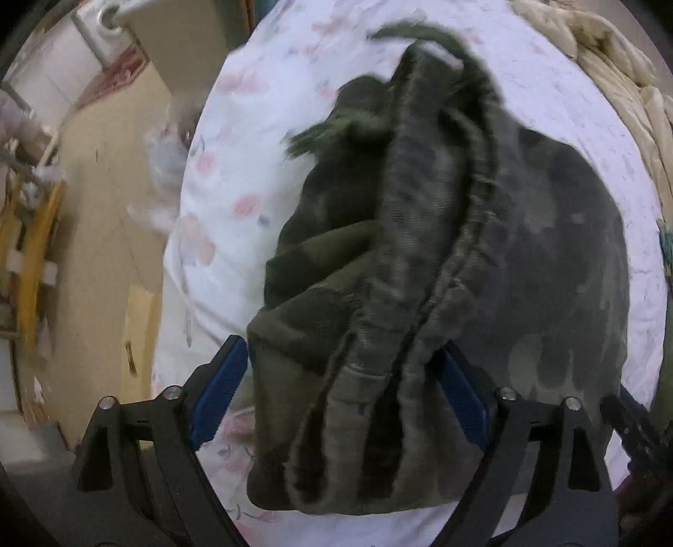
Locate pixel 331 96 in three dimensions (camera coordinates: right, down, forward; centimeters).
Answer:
(-0.4, -14.9, 18.6)

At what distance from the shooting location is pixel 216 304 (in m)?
0.136

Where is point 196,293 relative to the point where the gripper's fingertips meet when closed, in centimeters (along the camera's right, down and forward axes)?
(-8.3, -2.1, 0.8)

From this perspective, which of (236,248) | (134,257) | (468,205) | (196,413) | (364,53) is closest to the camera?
(196,413)

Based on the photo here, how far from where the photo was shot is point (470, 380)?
0.073 metres

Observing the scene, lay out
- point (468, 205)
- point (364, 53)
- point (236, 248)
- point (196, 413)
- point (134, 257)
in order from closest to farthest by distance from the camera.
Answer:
point (196, 413)
point (468, 205)
point (236, 248)
point (364, 53)
point (134, 257)

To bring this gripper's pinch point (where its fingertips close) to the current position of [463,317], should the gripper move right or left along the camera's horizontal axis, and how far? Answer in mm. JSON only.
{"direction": "right", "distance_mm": 44}

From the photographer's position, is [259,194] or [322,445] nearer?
[322,445]

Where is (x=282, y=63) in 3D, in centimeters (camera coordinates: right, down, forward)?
(-5.2, -20.0, 18.8)

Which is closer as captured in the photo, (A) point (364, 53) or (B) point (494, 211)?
(B) point (494, 211)

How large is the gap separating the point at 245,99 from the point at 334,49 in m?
0.131

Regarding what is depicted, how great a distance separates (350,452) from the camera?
0.070 metres

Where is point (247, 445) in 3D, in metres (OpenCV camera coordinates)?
(-0.050, 0.097, 0.114)

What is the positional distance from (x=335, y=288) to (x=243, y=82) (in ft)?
0.660

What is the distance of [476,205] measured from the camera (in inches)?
3.17

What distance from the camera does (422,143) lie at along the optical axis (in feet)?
0.282

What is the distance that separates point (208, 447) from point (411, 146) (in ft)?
0.600

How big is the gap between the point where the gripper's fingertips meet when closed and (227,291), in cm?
6.7

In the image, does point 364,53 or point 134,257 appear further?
point 134,257

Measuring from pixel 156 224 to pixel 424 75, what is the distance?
2.265 feet

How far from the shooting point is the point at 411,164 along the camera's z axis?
0.083 m

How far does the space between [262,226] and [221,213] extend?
0.032 metres

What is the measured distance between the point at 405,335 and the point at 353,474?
5.3 cm

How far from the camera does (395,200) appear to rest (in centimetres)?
8.1

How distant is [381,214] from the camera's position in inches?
3.21

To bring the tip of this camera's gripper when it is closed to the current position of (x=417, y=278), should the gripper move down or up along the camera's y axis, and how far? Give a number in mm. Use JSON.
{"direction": "up", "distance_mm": 32}

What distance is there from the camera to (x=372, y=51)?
212 millimetres
